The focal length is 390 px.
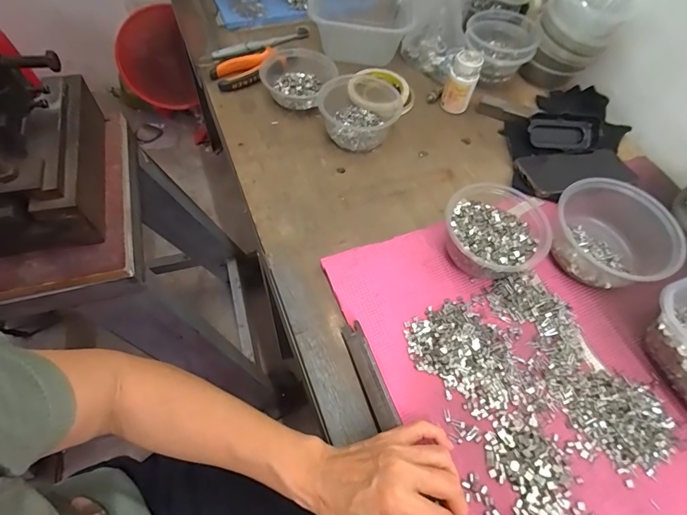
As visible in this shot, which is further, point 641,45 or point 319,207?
point 641,45

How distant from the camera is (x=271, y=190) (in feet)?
1.713

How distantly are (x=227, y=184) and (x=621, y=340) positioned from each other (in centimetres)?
124.6

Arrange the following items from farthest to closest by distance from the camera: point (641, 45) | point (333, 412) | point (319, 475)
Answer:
point (641, 45)
point (333, 412)
point (319, 475)

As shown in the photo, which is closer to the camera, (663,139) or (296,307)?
(296,307)

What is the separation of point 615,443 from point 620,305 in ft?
0.519

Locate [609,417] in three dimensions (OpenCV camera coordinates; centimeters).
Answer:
(26.3, 15.8, 38.6)

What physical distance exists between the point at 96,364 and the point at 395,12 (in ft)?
2.347

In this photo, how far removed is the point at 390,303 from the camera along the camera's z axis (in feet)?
1.440

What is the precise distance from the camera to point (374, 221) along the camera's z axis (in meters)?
0.513

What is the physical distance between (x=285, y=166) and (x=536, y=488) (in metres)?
0.464

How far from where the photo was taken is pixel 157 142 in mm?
1482

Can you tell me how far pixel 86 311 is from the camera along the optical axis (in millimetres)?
541

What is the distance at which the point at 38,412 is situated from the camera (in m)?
0.263

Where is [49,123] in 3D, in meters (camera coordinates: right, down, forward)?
(-0.360, -0.164, 0.478)

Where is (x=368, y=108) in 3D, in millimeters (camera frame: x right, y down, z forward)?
(38, -226, 594)

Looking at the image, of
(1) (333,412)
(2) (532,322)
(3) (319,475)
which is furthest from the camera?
(2) (532,322)

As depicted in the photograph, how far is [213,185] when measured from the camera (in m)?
1.386

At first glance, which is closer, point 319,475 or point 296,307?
point 319,475

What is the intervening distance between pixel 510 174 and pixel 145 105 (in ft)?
4.684

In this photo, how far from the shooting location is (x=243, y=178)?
528 millimetres

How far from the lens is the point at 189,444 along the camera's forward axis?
33.5cm

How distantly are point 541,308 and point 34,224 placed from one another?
1.923 ft
